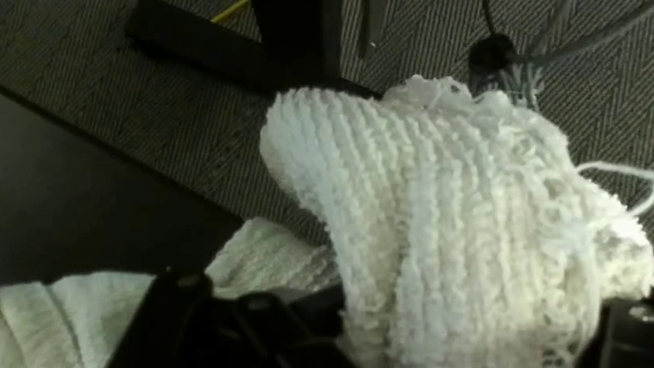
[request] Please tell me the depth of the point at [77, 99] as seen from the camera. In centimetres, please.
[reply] 103.6 centimetres
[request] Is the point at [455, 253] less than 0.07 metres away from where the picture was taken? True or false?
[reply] False
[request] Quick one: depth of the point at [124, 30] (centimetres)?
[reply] 101.7 centimetres
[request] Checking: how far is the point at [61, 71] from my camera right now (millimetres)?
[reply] 1045 millimetres
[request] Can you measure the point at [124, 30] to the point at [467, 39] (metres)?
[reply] 0.603 metres
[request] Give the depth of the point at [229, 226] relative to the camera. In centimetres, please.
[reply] 17.7 centimetres
